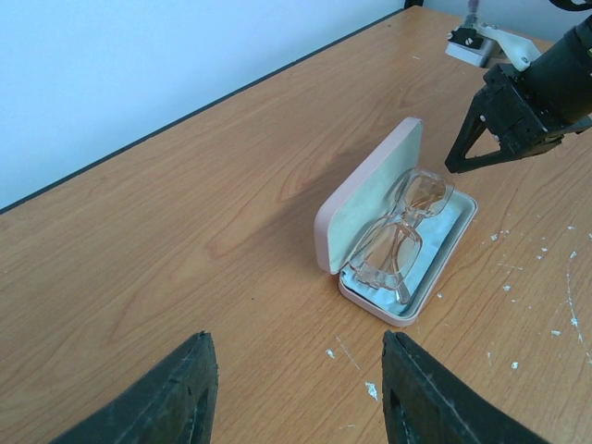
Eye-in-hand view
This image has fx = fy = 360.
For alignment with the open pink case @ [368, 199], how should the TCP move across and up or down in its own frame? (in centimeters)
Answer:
5.8 right / 3.5 down
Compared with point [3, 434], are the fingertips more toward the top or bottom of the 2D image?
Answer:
top
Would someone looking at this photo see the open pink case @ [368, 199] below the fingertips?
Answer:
no
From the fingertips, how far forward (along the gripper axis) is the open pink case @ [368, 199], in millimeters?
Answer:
207
